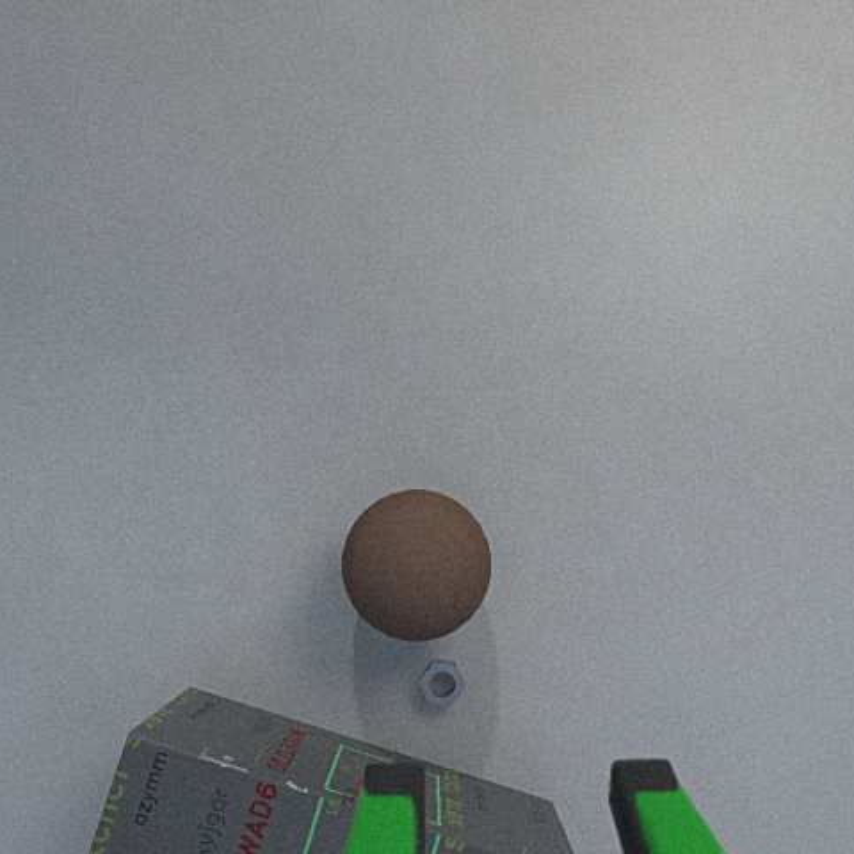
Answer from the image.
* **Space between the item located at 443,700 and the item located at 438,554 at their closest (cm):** 1.7cm
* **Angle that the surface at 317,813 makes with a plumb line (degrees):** 90 deg
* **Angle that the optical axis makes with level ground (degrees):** 84 deg
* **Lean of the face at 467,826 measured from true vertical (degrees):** 0 deg
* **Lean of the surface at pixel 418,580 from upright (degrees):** 82 deg
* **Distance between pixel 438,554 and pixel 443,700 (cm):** 7.6cm
